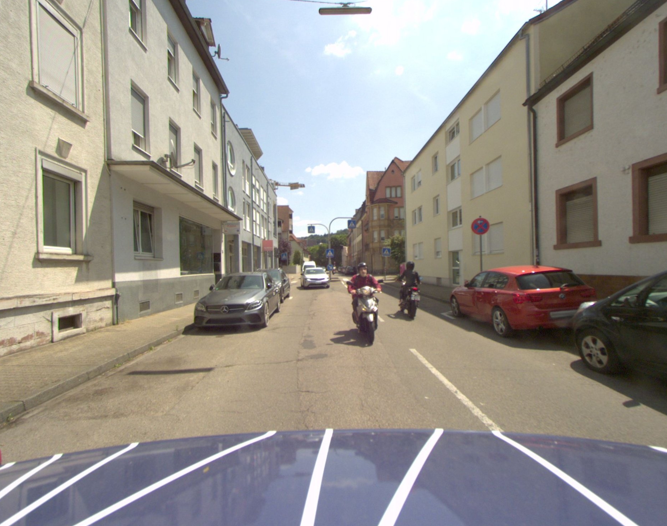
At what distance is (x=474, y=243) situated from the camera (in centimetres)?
1622

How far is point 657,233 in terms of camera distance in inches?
284

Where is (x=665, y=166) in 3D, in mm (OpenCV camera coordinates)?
(6950, -2010, 6912)

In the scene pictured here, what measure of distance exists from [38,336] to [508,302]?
9103 mm

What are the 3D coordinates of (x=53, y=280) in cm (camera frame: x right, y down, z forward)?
(-563, 36, 645)

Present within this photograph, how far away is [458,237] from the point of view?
17953mm

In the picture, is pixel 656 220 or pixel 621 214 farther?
pixel 621 214

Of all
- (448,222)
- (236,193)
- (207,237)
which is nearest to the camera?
(207,237)

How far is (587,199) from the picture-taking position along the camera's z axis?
29.9 ft

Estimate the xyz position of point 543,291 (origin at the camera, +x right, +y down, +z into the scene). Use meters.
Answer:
(4.12, 0.55, 6.39)

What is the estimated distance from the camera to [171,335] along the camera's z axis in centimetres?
780

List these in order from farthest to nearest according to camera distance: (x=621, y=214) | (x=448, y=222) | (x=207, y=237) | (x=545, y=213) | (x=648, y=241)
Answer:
1. (x=448, y=222)
2. (x=207, y=237)
3. (x=545, y=213)
4. (x=621, y=214)
5. (x=648, y=241)

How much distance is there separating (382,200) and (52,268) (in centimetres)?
4543

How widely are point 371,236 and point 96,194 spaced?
4485 cm

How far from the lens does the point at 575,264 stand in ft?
30.9

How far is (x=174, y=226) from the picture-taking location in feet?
38.2

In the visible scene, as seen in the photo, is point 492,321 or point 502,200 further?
point 502,200

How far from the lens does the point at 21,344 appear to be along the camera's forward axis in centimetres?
567

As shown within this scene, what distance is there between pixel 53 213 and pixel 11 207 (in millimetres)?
1720

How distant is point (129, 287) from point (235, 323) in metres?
3.58

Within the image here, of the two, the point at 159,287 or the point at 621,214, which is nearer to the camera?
the point at 621,214

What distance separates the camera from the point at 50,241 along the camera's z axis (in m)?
7.27

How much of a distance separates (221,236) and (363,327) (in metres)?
12.5
